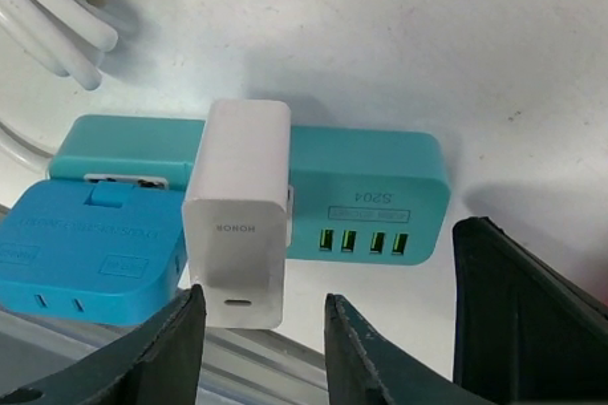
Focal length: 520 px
Q: Someone sharing the camera's viewpoint is told to glance toward the blue adaptor seen at [88, 251]. With 12 o'clock straight ahead, should they glance nearer 3 o'clock or 9 o'clock?
A: 9 o'clock
Q: Listing the blue adaptor seen at [88, 251] and the white charger plug seen at [238, 191] by position from left to right, someone accidentally reversed the order. Which ended up first, the white charger plug seen at [238, 191] or the blue adaptor seen at [88, 251]?
A: the white charger plug
